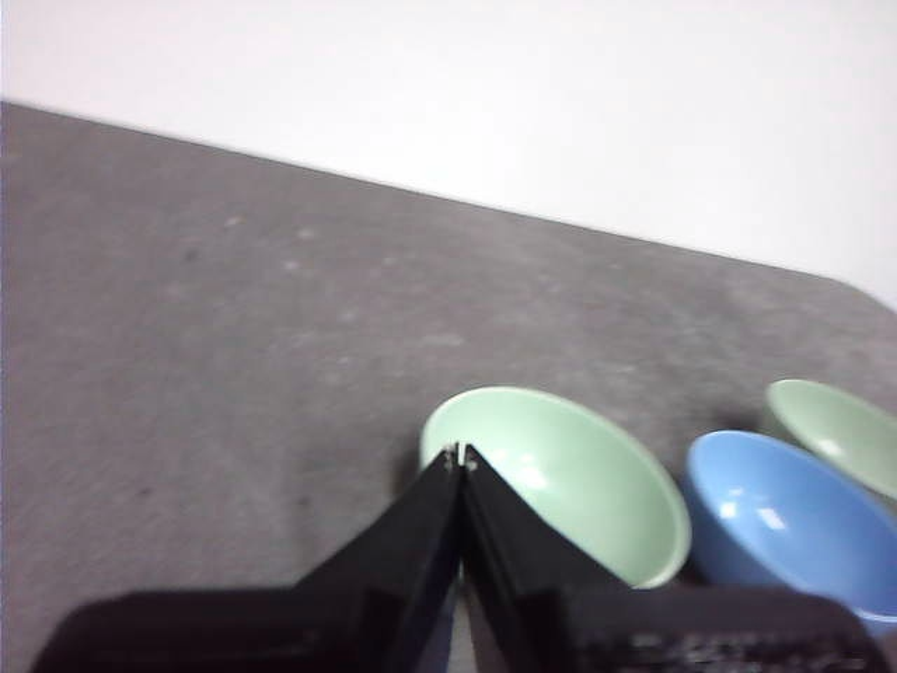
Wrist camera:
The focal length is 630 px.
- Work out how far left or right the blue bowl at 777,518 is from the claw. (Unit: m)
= 0.208 to the right
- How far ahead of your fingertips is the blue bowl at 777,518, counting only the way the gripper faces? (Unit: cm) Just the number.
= 23.7
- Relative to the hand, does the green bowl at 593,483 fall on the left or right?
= right
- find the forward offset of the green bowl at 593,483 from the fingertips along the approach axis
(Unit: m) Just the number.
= 0.201
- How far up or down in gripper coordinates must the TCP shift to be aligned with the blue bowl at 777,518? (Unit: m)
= 0.186 down
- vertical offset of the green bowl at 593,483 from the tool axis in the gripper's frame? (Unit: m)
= 0.136 down
